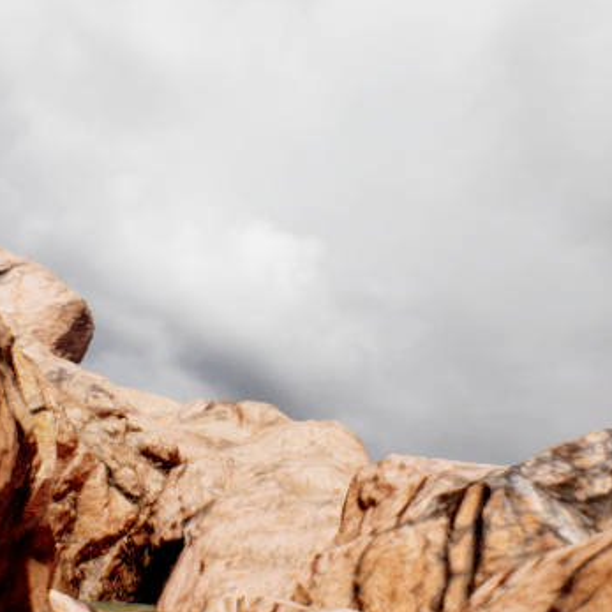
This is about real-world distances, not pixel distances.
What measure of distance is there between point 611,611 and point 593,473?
1226cm

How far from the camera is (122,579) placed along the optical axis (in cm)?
3258

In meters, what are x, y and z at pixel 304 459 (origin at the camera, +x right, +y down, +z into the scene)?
(-0.32, 9.49, 34.62)

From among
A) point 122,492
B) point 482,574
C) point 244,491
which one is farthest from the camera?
point 122,492

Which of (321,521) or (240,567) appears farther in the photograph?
(321,521)

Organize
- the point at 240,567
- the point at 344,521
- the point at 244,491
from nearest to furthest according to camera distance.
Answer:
the point at 240,567 < the point at 344,521 < the point at 244,491

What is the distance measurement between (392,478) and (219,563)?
8.73 m

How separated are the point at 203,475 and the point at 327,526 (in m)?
9.97

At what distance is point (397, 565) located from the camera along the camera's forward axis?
19.8m

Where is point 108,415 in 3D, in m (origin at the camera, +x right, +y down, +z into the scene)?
(-16.07, 8.85, 43.73)

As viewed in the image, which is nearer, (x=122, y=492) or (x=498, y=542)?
(x=498, y=542)

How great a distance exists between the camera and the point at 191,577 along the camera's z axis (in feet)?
84.0

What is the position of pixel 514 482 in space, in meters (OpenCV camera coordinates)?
(6.57, 5.73, 18.87)

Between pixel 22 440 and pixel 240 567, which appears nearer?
pixel 22 440

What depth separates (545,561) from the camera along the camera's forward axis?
11572 millimetres

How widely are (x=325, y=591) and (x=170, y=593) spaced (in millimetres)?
9741

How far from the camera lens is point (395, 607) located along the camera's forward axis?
18.5 m

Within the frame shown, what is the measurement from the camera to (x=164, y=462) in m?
38.5

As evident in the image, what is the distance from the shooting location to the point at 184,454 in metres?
45.5

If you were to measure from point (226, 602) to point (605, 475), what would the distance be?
578 inches

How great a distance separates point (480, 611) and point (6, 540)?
10.8 meters

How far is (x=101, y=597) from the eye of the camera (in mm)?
31016

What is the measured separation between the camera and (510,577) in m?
12.1
